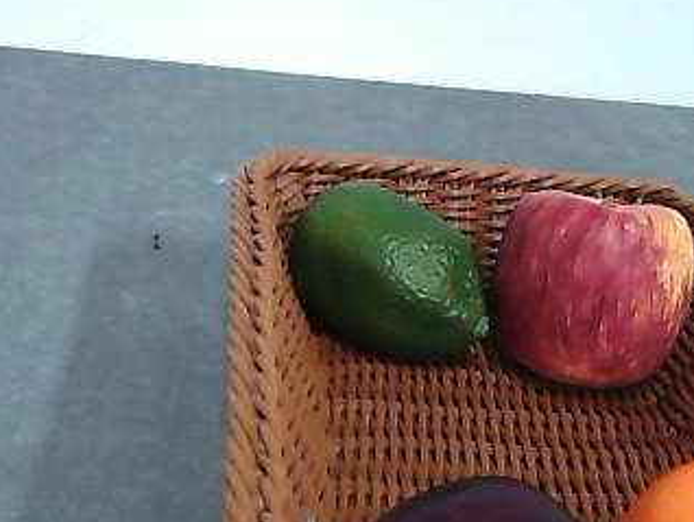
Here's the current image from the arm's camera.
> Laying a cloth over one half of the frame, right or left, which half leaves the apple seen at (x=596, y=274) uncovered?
left
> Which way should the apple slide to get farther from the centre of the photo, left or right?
right
